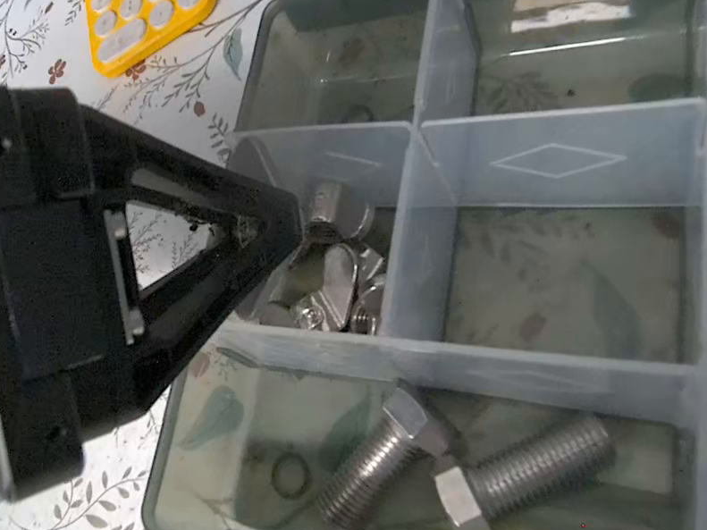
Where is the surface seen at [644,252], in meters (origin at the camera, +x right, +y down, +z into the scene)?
(0.090, -0.003, 0.209)

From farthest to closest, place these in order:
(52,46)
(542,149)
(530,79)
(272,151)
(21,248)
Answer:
(52,46)
(530,79)
(272,151)
(542,149)
(21,248)

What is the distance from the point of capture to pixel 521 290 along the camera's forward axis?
0.717ft

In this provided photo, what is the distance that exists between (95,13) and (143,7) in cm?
3.9

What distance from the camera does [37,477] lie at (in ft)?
0.317

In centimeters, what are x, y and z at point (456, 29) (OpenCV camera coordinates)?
(3.3, -7.7, 22.1)

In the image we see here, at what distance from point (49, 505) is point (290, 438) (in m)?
0.126

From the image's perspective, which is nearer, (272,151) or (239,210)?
(239,210)

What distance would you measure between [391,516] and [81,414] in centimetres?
12.7

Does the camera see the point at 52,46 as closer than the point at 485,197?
No

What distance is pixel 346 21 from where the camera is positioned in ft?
0.817

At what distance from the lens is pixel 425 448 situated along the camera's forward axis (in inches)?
7.50

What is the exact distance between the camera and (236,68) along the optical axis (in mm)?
311

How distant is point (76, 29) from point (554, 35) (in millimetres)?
301

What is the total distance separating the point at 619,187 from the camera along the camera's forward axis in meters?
0.203

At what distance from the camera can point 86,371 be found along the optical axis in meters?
0.110

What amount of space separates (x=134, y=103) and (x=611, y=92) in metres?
0.239

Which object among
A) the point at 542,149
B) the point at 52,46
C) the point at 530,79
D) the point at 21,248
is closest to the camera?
the point at 21,248

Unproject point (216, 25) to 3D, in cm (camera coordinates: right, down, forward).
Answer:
(-7.8, -12.3, 32.8)

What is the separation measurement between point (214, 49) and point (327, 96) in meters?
0.085

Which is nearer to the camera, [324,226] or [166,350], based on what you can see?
[166,350]

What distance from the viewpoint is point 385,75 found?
0.887 feet

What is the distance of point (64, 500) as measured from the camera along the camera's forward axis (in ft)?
0.838
